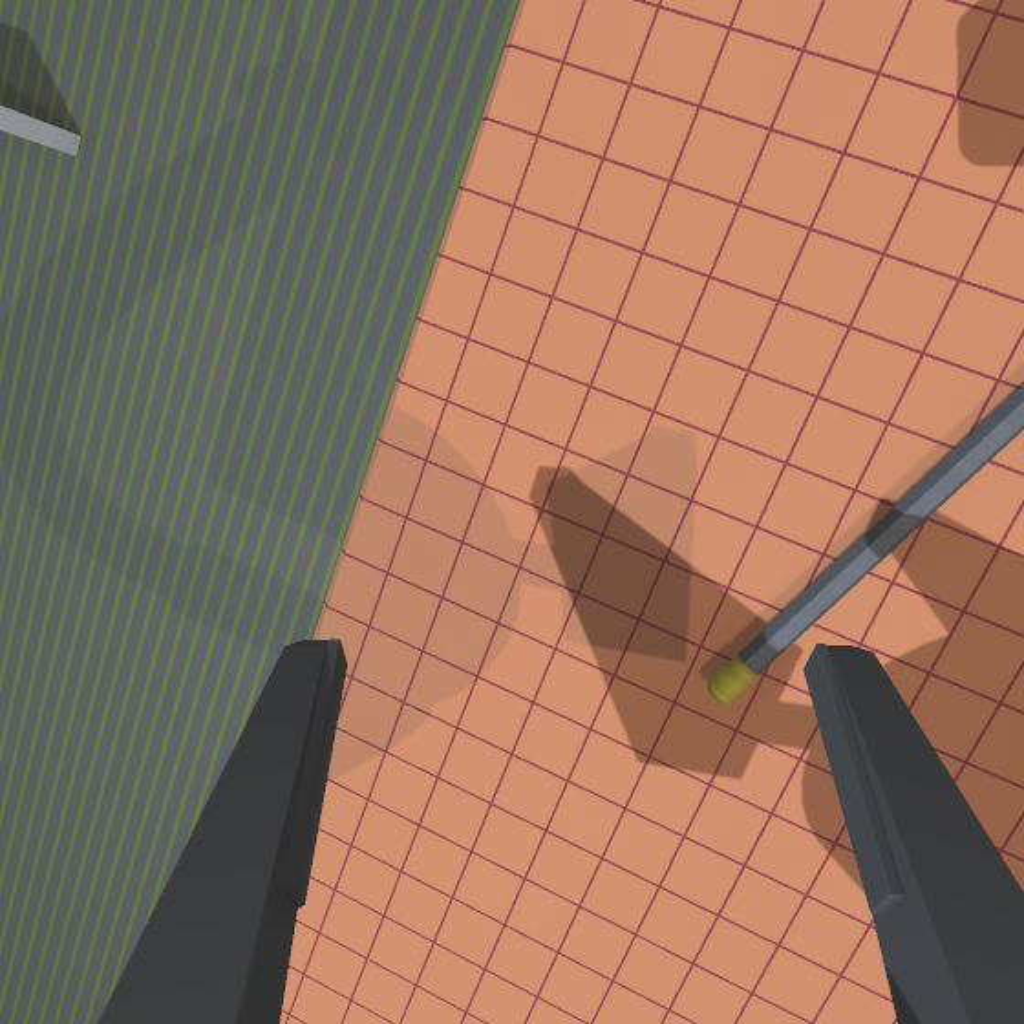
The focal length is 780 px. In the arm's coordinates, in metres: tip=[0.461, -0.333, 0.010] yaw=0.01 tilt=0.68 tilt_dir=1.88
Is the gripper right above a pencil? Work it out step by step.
Pencil: at (873, 547)
Spot straight below the gripper: (620, 558)
Gap right in the image ≈ 0.057 m
Gap up in the image ≈ 0.008 m
Image right, in the arm's axes = (cos(yaw), sin(yaw)) = (cos(0.01), sin(0.01)) = (1.000, 0.010)
Image up, in the arm's axes = (-sin(yaw), cos(yaw)) = (-0.010, 1.000)
Move = gap right × image right + gap up × image up = 0.057 × (1.000, 0.010) + 0.008 × (-0.010, 1.000) = (0.057, 0.009) m
New position = tip + move = (0.461, -0.333) + (0.057, 0.009) = (0.518, -0.324) m
Length of the move = √(0.057² + 0.009²) = 0.058 m
Lined up (within 0.02 m)? 0.058 ≥ 0.02, so no
